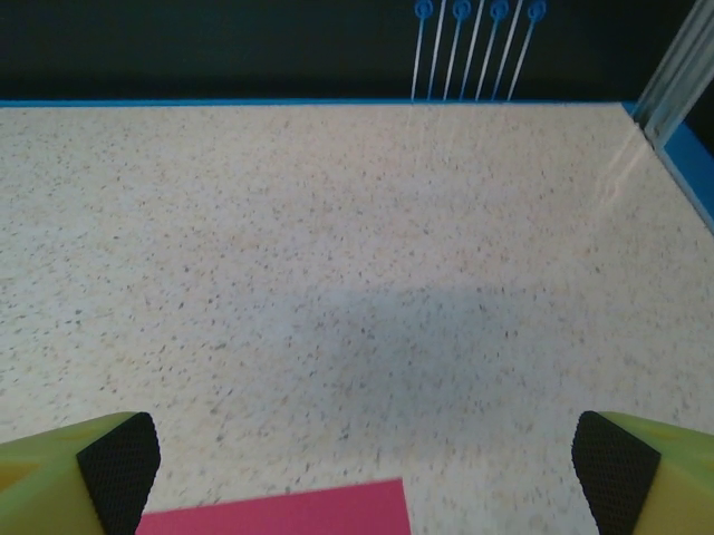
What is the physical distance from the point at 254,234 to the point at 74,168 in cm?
19.2

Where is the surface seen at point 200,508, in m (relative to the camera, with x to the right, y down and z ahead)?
(-0.086, 0.129, 0.236)

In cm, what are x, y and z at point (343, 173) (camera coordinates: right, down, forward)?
(-1.4, -9.0, 40.0)

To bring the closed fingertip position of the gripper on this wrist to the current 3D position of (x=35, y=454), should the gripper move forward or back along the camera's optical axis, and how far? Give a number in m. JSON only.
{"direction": "back", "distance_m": 0.022}

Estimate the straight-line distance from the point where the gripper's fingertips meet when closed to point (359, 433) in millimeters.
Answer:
180

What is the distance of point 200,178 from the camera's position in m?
0.391

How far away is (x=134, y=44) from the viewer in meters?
0.439

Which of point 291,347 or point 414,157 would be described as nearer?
point 291,347

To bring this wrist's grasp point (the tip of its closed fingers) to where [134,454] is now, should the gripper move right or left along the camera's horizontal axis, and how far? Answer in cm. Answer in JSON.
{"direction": "left", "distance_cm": 4.6}

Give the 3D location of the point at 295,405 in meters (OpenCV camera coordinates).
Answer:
(-0.039, 0.083, 0.271)

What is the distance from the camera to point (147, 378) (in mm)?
279

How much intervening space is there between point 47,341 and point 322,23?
367mm

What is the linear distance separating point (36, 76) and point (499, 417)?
56.1cm

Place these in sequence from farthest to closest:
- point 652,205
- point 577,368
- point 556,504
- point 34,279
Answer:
1. point 652,205
2. point 34,279
3. point 577,368
4. point 556,504

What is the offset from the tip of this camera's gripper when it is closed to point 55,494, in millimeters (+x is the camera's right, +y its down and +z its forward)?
(-47, -1, -28)

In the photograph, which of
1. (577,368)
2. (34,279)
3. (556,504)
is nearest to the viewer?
(556,504)

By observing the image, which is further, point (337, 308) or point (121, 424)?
point (337, 308)

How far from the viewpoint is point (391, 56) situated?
455 millimetres

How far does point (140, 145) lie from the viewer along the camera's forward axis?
1.367 feet

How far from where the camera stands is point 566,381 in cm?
28.4

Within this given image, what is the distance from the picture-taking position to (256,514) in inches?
9.24

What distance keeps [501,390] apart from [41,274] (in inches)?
13.40

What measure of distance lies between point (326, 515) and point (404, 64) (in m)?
0.426

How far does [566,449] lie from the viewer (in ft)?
0.848

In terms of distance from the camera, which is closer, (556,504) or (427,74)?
(556,504)

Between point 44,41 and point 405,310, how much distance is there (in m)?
0.453

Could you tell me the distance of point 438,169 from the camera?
406mm
